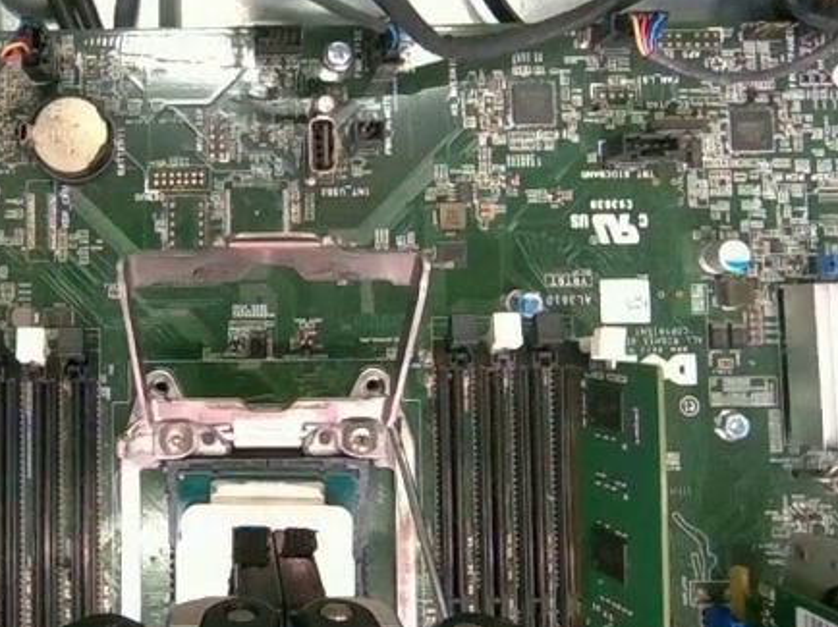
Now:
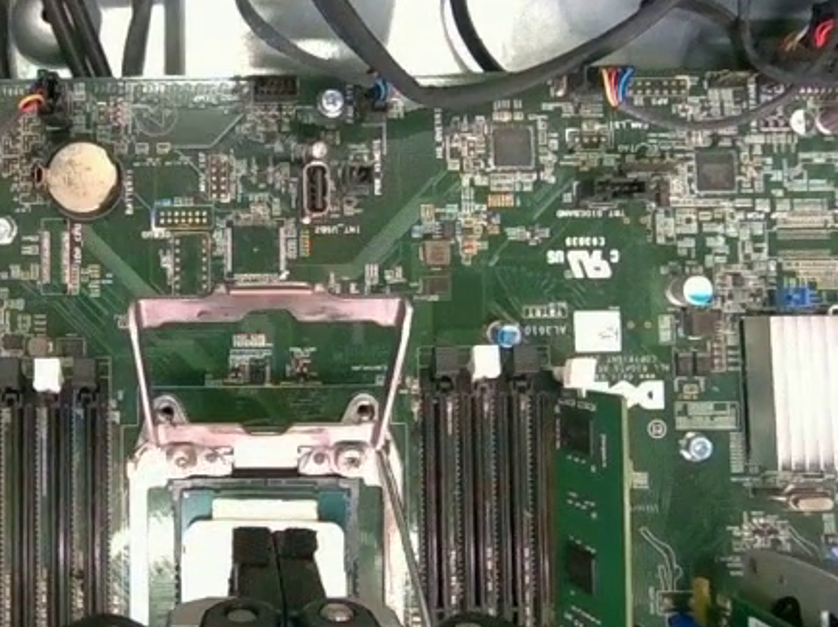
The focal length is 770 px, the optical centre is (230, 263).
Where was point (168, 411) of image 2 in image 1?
[163, 387]
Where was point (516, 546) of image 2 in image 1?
[538, 533]
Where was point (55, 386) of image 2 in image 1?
[39, 359]
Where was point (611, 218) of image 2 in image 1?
[639, 180]
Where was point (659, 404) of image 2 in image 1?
[691, 379]
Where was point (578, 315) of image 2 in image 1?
[604, 284]
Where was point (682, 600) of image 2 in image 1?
[717, 591]
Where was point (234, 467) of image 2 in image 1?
[234, 447]
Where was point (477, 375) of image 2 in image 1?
[497, 345]
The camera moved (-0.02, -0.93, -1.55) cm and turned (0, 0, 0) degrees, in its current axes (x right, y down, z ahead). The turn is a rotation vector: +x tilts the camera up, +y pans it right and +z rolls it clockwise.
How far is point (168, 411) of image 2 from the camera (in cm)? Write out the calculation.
Match in image 1: (163, 387)
Lens distortion: small
Corrected for the turn = (163, 387) rotated by (0, 0, 0) degrees = (163, 387)
Shift in y = 387 - 411 = -24 px
Pixels from centre = 387 - 263 = 124 px
Depth = (focal length * move down - pixels from centre * move ahead) / shift = (770 * (-0.93) - 124 * (-1.55)) / (-24) = (-716.1 - (-192.2)) / (-24) = -523.9 / (-24) = 21.8 cm
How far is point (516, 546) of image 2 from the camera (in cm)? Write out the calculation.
Match in image 1: (538, 533)
Lens distortion: small
Corrected for the turn = (538, 533) rotated by (0, 0, 0) degrees = (538, 533)
Shift in x = 538 - 516 = 22 px
Pixels from centre = 538 - 230 = 308 px
Depth = (focal length * move right - pixels from centre * move ahead) / shift = (770 * (-0.02) - 308 * (-1.55)) / 22 = (-15.4 - (-477.4)) / 22 = 462 / 22 = 21.0 cm
